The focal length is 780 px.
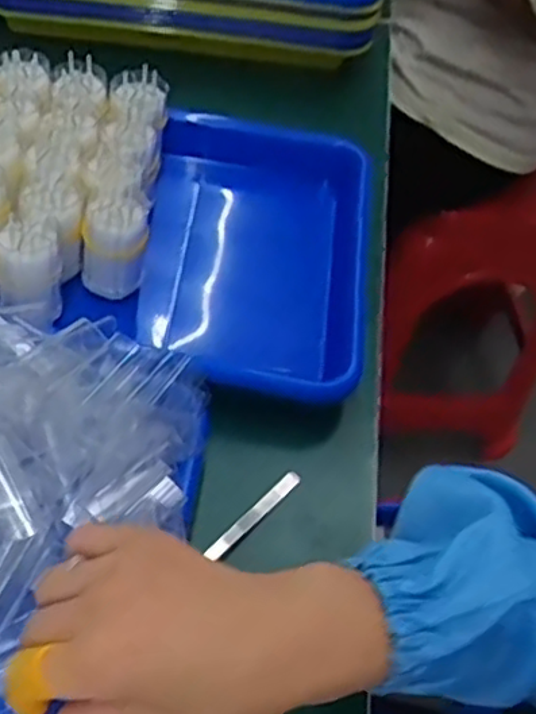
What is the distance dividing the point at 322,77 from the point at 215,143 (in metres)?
0.199

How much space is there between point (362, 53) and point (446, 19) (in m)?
0.353

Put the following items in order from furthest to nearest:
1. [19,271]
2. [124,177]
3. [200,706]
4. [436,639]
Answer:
[124,177], [19,271], [436,639], [200,706]

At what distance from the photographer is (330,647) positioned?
28.6cm

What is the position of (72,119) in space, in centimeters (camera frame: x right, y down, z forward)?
(-13.7, -15.7, 56.6)

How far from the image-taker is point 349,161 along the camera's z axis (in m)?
0.660

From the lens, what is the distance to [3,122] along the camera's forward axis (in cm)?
54.9

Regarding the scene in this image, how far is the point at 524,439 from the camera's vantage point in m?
1.543

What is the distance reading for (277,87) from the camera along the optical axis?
837 mm

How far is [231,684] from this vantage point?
27.4 centimetres

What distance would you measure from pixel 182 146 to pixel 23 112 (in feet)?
0.438

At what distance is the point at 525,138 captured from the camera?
1.154 metres

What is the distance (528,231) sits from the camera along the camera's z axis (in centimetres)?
122.5

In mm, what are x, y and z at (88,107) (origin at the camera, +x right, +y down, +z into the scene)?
(-127, -166, 576)

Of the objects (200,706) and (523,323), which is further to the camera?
(523,323)

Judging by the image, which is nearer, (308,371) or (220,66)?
(308,371)

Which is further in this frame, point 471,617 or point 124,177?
point 124,177

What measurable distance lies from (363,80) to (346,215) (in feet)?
0.699

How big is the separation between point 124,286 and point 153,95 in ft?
0.496

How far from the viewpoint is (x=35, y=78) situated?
1.958 feet

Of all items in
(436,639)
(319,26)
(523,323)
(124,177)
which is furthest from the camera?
(523,323)

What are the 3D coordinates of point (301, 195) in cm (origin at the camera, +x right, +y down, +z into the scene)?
(2.2, -12.1, 67.4)

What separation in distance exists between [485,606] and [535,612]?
2.1 centimetres
